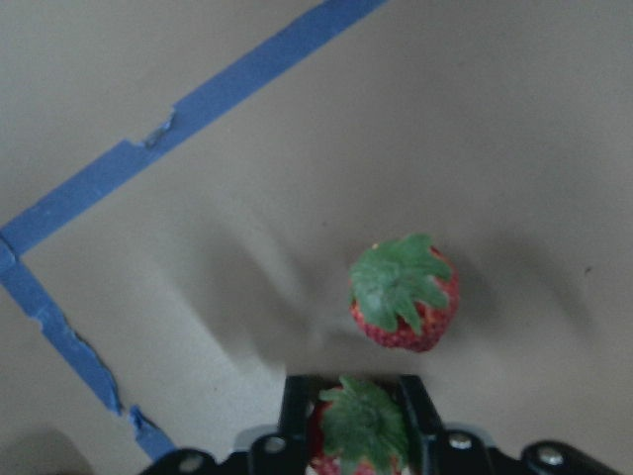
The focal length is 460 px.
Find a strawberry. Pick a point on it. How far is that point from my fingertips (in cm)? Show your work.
Where the fingertips would meet: at (352, 404), depth ≈ 16.0 cm
Strawberry: at (406, 289), depth ≈ 11.9 cm
Forward = object depth − fingertip depth = 11.9 − 16.0 = -4.1 cm
Right of the fingertips ≈ 1.1 cm
Down from the fingertips ≈ -4.5 cm
Straight-line distance = √(forward² + right² + down²) = √((-4.1)² + 1.1² + (-4.5)²) = 6.2 cm
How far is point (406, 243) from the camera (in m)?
0.125
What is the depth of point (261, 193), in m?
0.138
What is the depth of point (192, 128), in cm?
13.3
